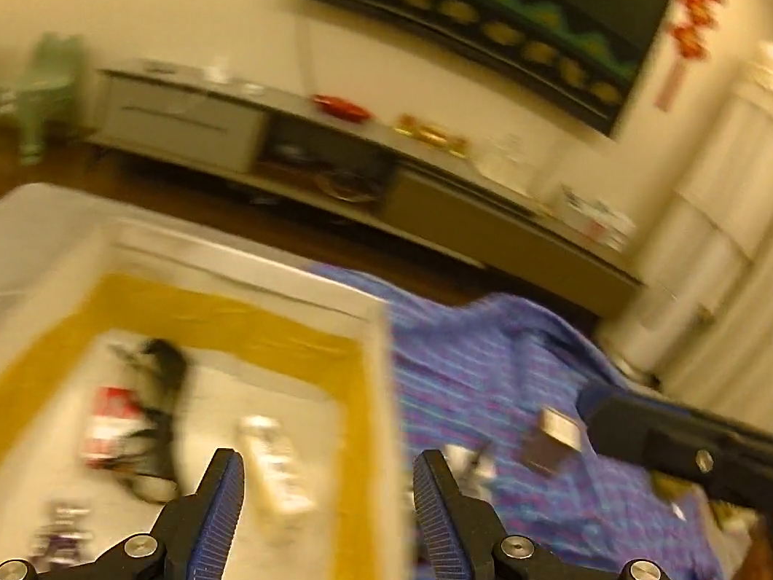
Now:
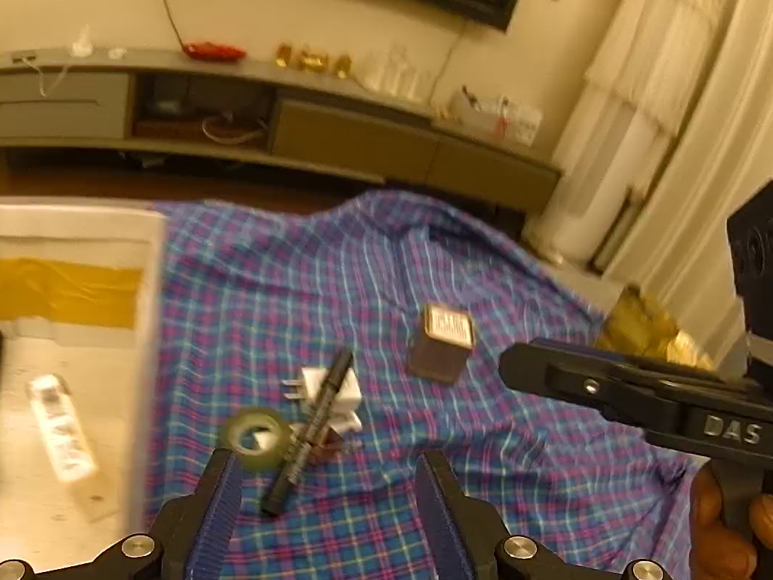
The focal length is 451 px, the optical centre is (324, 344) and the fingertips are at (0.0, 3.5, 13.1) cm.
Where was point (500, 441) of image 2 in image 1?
[585, 528]
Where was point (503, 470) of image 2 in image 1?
[587, 551]
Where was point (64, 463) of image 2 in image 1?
[283, 496]
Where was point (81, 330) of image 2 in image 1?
[269, 375]
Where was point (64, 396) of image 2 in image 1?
[284, 438]
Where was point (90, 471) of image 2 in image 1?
[310, 508]
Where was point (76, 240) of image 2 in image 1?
[295, 300]
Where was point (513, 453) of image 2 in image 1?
[596, 539]
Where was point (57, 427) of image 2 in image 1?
[274, 463]
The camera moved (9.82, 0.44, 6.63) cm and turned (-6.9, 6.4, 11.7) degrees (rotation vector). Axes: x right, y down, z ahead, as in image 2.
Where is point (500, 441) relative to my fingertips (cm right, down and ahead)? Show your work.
Same point in image 1: (585, 528)
Lens distortion: too large to triangulate
Depth ~ 32.6 cm
Right of the camera ~ 13.7 cm
Down from the camera ~ 7.6 cm
From the fingertips = (right, down, depth) - fingertips = (13.7, 7.6, 32.6) - (0.0, 3.5, 13.1) = (13.7, 4.1, 19.5) cm
If I closed now, would that point be between the fingertips? no
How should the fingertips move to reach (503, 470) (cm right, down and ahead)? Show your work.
Same point in image 1: (587, 551)
Lens distortion: too large to triangulate
Depth ~ 31.6 cm
Right of the camera ~ 13.7 cm
Down from the camera ~ 9.6 cm
From the fingertips = (right, down, depth) - fingertips = (13.7, 9.6, 31.6) - (0.0, 3.5, 13.1) = (13.7, 6.1, 18.5) cm
If I closed now, would that point be between the fingertips? no
